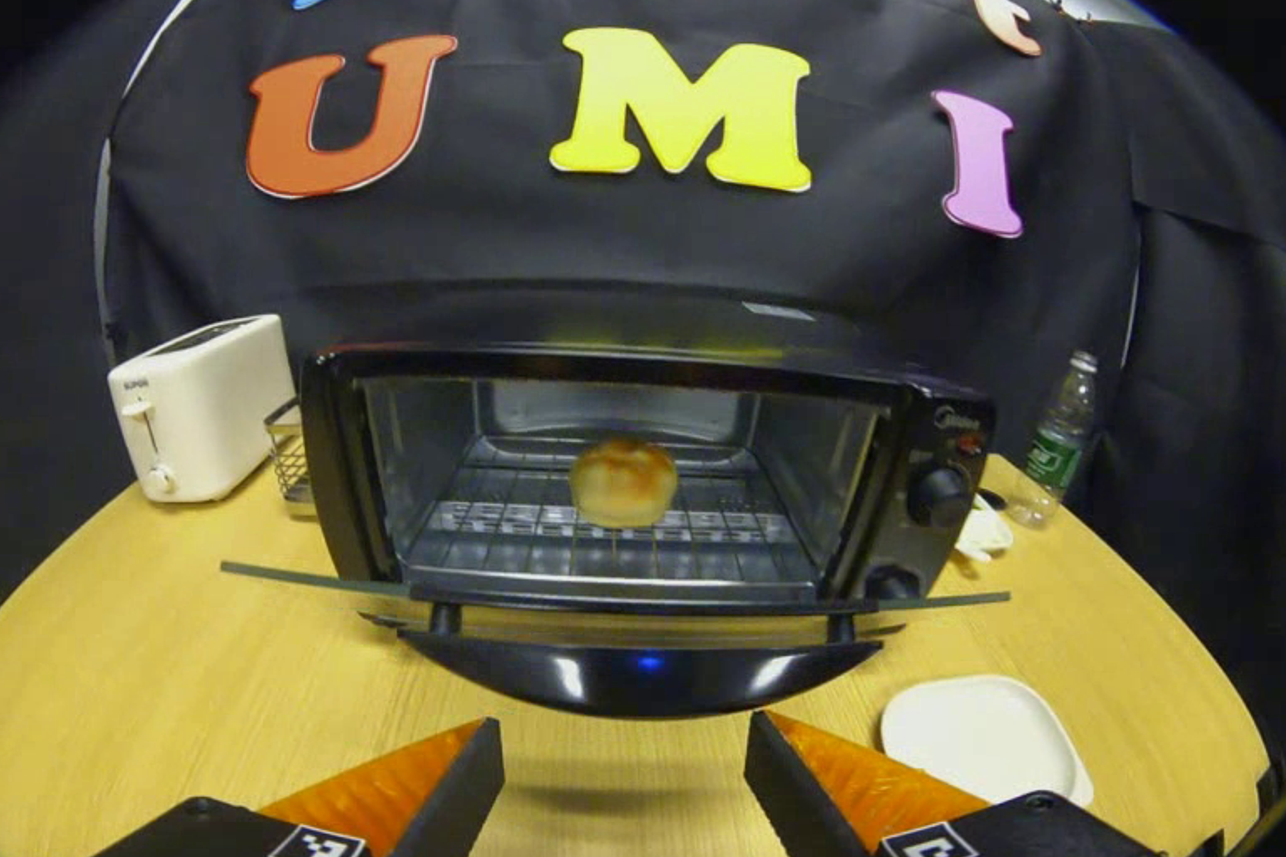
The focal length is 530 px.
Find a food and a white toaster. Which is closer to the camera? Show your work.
Food: at (627, 467), depth ≈ 29.3 cm
White toaster: at (203, 389), depth ≈ 33.7 cm
Compare the depths: 29.3 < 33.7
Closer: food
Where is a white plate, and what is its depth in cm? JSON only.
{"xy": [968, 727], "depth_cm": 22.2}
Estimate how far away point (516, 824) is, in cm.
18.5
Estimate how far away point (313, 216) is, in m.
0.503
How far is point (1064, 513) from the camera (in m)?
0.466
